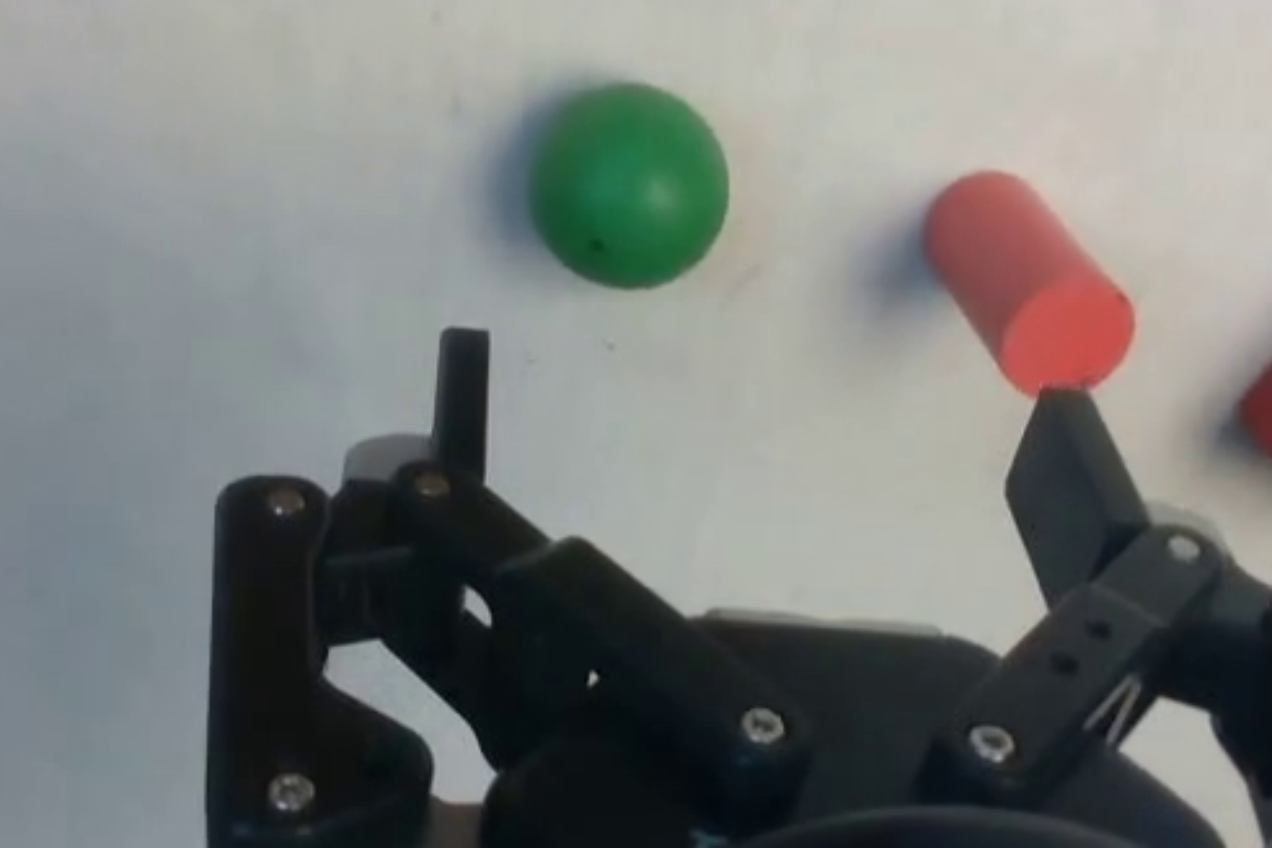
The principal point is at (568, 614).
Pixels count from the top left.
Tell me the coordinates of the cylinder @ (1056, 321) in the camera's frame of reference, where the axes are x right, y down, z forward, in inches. 4.0, -2.4, 13.1
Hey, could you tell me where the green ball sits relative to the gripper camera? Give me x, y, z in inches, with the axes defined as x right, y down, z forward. 0.5, -3.6, 12.9
